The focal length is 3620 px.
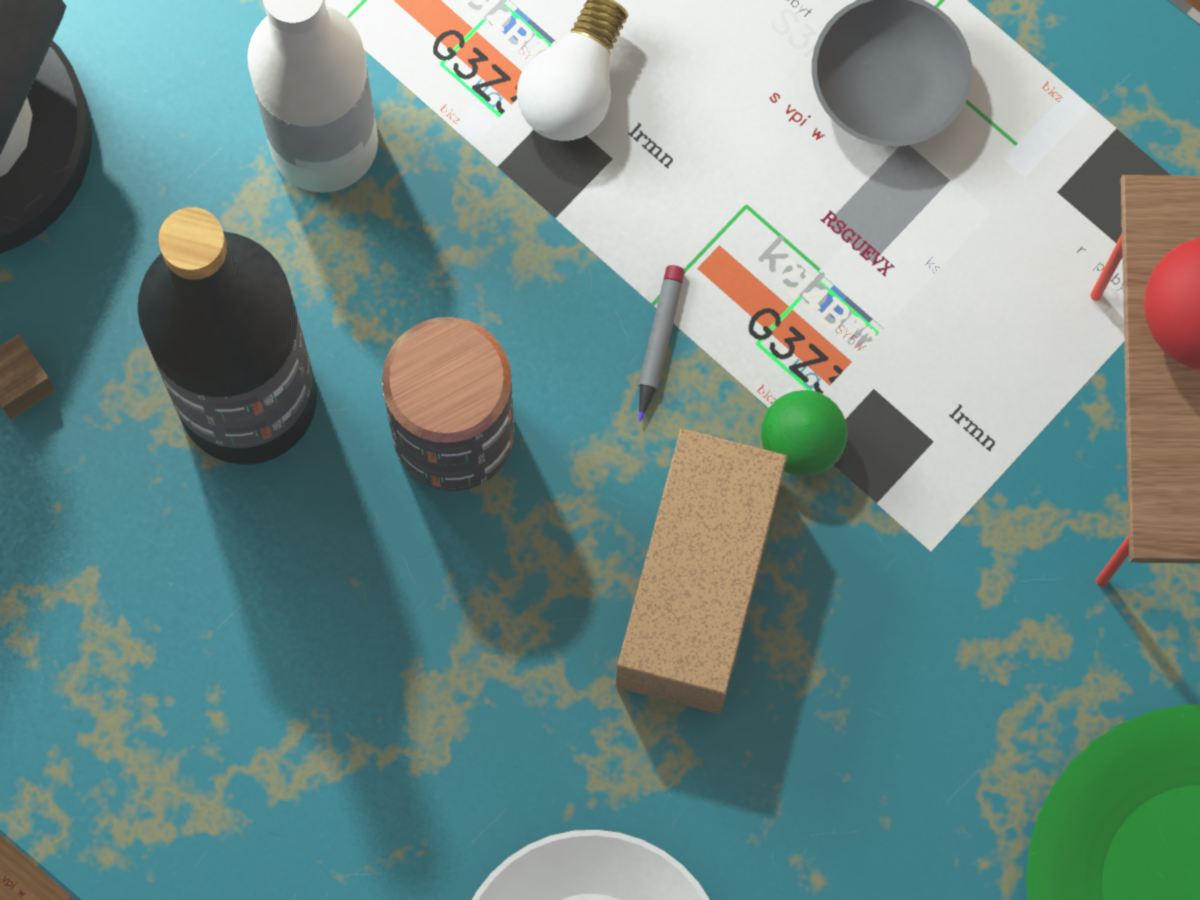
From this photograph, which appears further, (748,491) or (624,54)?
(624,54)

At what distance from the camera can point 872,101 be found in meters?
2.00

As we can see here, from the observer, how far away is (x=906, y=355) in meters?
1.97

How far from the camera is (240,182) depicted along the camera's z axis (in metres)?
1.99

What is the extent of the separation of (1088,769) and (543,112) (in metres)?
0.46

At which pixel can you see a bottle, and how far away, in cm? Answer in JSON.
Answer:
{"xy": [313, 94], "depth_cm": 184.6}

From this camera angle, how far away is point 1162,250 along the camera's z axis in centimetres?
182.7

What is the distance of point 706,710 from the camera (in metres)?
1.93

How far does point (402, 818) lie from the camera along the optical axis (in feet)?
6.28

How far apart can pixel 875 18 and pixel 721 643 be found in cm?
37.5

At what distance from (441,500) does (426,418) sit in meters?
0.12

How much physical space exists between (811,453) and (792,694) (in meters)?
0.13

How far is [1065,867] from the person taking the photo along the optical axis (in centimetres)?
190.0

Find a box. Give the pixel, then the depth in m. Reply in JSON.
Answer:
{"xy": [700, 571], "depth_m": 1.877}

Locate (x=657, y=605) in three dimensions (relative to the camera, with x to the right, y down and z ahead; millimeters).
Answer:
(30, 80, 1873)

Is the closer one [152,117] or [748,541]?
[748,541]

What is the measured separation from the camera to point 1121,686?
6.344ft

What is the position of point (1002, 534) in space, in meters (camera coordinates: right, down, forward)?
(0.217, 0.046, 1.952)
